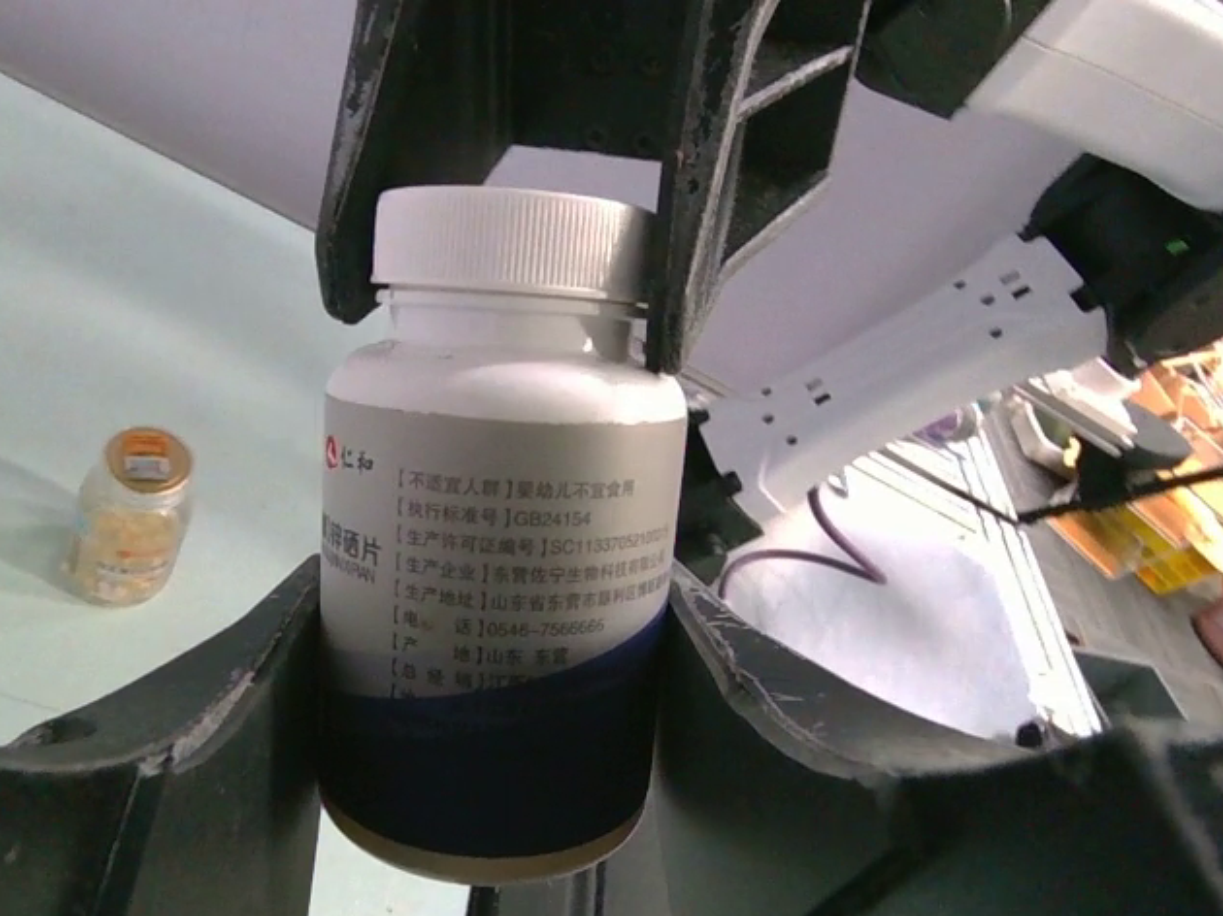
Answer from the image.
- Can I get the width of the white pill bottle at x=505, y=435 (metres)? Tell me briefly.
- The width of the white pill bottle at x=505, y=435 is 0.048m.
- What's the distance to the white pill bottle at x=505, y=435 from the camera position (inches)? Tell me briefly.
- From the viewpoint of this photo, the white pill bottle at x=505, y=435 is 4.0in away.
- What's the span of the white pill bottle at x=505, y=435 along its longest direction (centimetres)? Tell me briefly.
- The maximum extent of the white pill bottle at x=505, y=435 is roughly 8.9cm.
